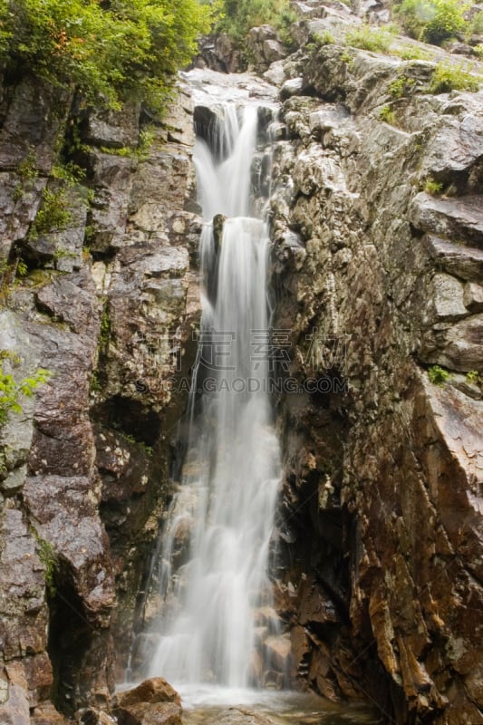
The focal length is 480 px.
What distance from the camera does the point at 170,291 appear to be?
9195mm

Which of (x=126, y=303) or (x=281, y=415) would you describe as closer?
(x=126, y=303)

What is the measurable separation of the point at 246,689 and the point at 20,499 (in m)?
5.06

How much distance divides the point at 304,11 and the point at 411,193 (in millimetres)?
16825

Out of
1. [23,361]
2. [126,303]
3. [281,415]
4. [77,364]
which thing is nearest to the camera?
[23,361]

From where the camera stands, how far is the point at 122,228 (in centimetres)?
943

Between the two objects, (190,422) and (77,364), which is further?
(190,422)

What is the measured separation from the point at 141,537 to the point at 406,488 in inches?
192

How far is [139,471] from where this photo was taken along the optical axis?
27.2 feet

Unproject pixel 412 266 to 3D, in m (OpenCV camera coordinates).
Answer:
(2.47, -1.38, 6.97)

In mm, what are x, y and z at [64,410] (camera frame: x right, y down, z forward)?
(-2525, 680, 6914)

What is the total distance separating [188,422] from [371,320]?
5085mm

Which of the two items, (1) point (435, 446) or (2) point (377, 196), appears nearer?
(1) point (435, 446)

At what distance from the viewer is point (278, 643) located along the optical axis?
853cm

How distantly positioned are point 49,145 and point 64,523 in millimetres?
6107

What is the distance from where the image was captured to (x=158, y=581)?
9.12m

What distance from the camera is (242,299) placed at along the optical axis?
1180cm

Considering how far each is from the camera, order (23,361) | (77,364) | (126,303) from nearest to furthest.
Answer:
(23,361)
(77,364)
(126,303)

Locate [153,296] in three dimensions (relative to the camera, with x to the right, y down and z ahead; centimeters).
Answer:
(-164, -123, 905)

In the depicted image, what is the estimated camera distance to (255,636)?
28.2 feet

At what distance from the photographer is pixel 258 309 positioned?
11.8 meters

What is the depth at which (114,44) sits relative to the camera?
377 inches

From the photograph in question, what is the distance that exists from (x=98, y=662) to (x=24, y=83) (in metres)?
8.94
